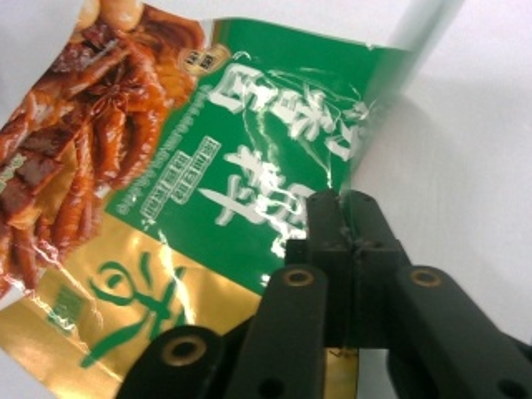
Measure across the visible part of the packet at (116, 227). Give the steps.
Physical size ≈ 15.8 cm
Opposite edges: (14, 358), (276, 26)
Size in pixels = √((276 - 14)² + (358 - 26)²) = 423 px
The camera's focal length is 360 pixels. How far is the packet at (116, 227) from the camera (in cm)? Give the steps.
Depth = focal length · physical size / size in pixels = 360 · 15.8 / 423 = 13.4 cm
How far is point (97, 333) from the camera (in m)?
0.121
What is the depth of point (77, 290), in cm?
12.7
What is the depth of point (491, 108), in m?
0.139
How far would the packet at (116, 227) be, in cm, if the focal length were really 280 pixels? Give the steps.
Depth = focal length · physical size / size in pixels = 280 · 15.8 / 423 = 10.5 cm
